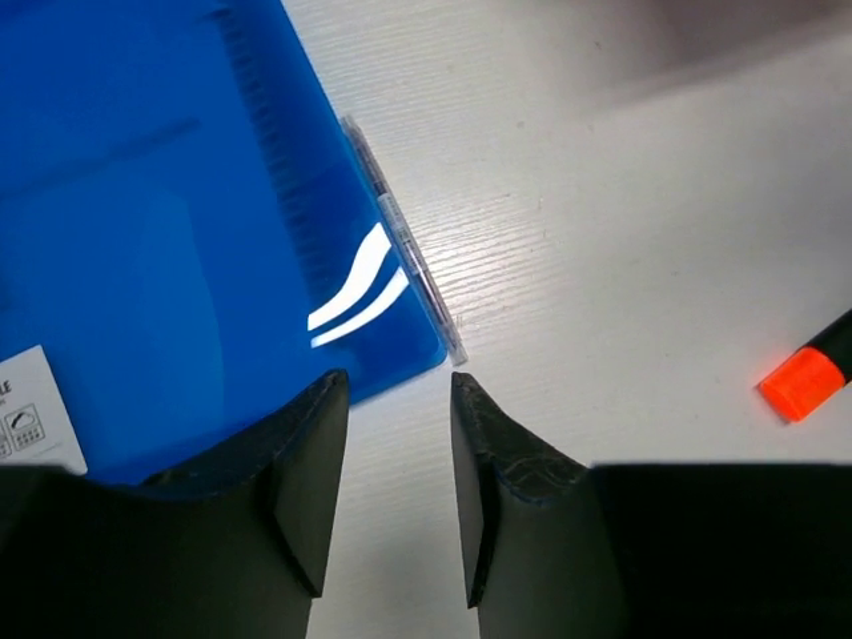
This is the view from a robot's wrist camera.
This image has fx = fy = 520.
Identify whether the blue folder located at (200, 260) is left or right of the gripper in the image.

left

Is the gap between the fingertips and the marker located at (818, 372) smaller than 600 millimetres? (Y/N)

Y

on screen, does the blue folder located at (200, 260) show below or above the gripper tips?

above

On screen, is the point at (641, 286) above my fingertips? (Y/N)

Y

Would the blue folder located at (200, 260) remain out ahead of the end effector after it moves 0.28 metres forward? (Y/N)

N

